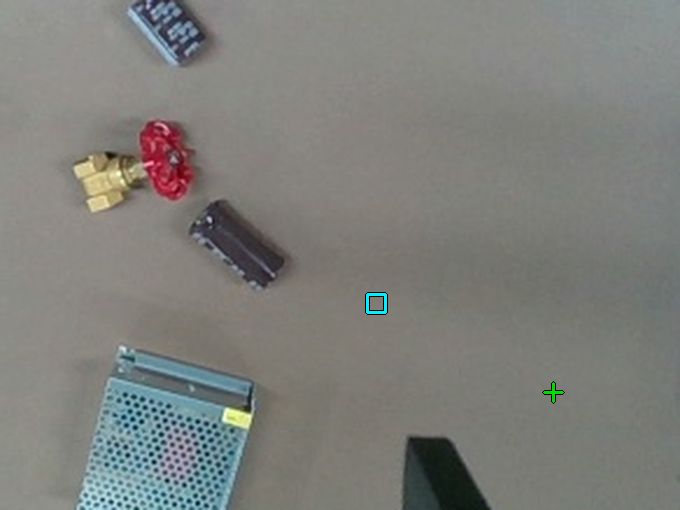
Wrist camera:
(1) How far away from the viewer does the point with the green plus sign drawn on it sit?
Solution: approx. 667 mm
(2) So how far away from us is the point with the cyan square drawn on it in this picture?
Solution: approx. 636 mm
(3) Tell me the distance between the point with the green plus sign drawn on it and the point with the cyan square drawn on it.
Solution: approx. 138 mm
